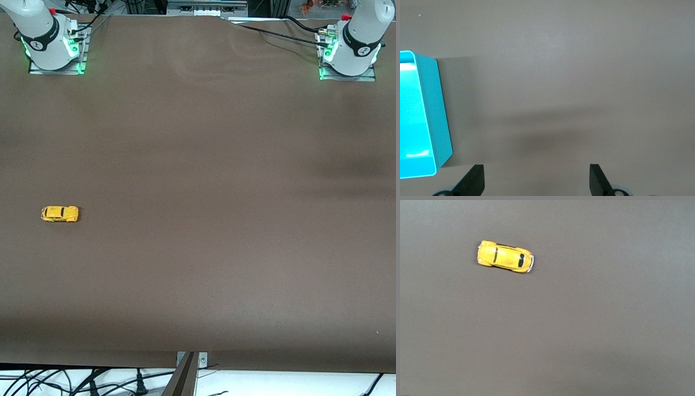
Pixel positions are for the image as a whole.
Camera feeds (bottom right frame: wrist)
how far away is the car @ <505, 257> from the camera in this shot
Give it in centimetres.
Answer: Roughly 55 centimetres
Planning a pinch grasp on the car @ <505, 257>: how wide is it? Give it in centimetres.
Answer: Roughly 4 centimetres
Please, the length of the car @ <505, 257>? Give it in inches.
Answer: Roughly 4 inches
